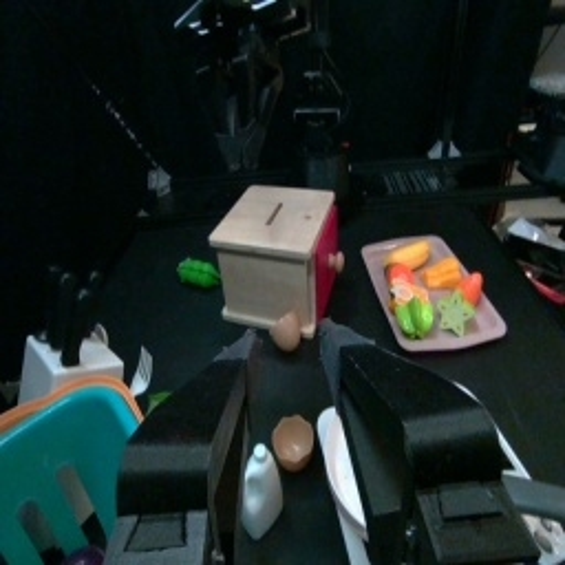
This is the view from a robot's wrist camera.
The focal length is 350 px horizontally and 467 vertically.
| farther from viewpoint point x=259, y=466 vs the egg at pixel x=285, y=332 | egg at pixel x=285, y=332 |
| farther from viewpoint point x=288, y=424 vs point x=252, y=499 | point x=288, y=424 |
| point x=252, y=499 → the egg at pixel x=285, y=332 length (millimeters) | 190 |
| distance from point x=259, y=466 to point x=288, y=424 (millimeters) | 72 |
